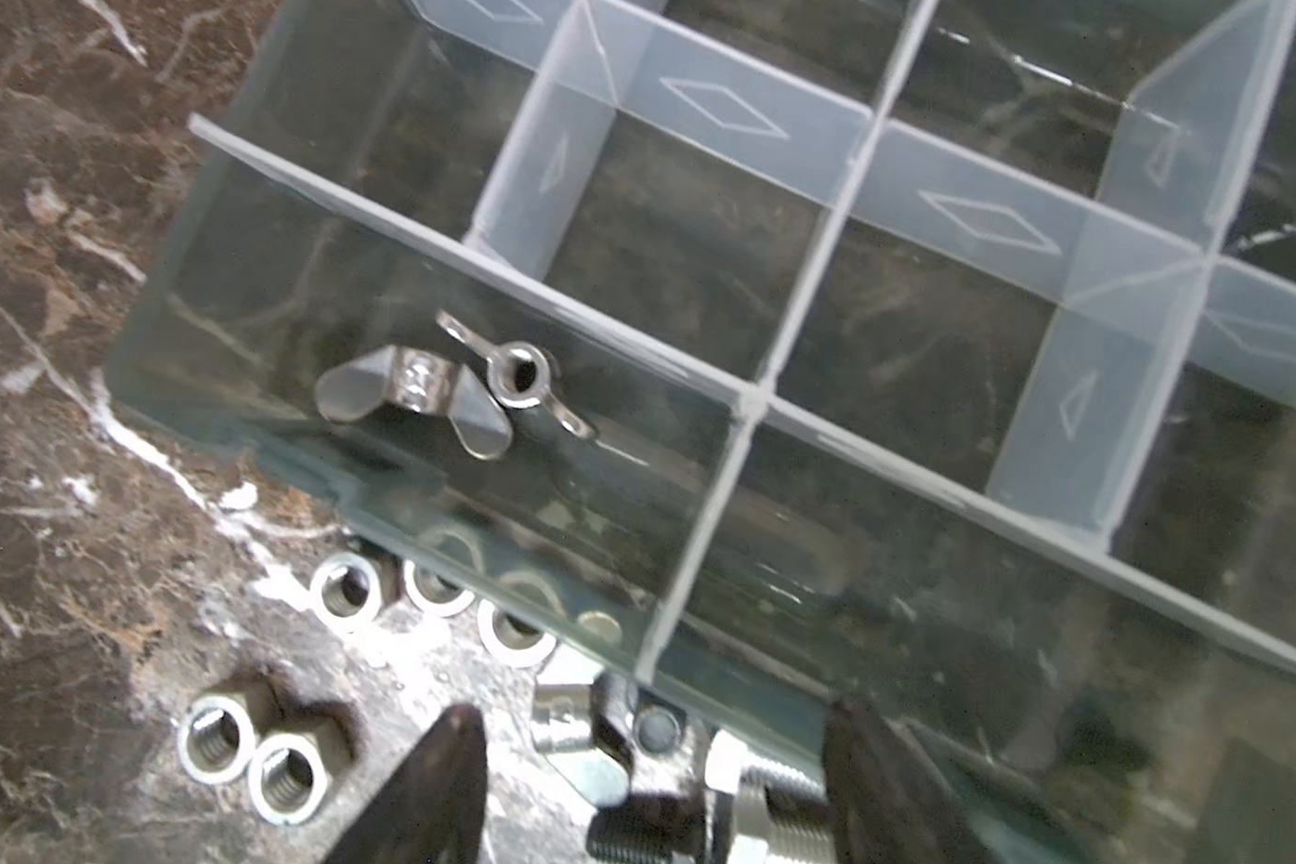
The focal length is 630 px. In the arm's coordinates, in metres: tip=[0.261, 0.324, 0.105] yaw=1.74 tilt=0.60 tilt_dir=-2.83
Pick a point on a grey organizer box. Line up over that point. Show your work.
Grey organizer box: at (388, 147)
Going straight down, the gripper lands at: (667, 660)
Offset right in the image ≈ -0.094 m
Offset up in the image ≈ 0.134 m
Image right, in the arm's axes = (cos(yaw), sin(yaw)) = (cos(1.74), sin(1.74)) = (-0.168, 0.986)
Image up, in the arm's axes = (-sin(yaw), cos(yaw)) = (-0.986, -0.168)
Move = offset right · image right + offset up · image up = -0.094 · (-0.168, 0.986) + 0.134 · (-0.986, -0.168) = (-0.116, -0.115) m
New position = tip + move = (0.261, 0.324) + (-0.116, -0.115) = (0.145, 0.209) m
Length of the move = √((-0.116)² + (-0.115)²) = 0.163 m
Lined up already (within 0.02 m)? 0.163 ≥ 0.02, so no
